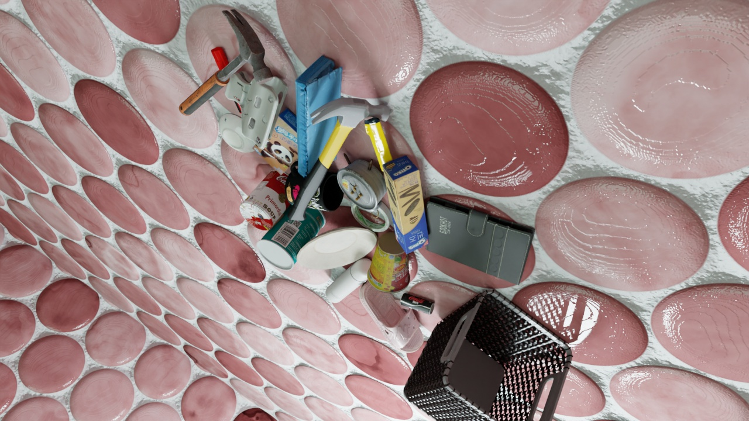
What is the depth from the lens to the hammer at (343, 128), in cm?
100.9
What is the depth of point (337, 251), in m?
1.214
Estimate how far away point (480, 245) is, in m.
1.050
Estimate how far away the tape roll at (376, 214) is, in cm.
116.9
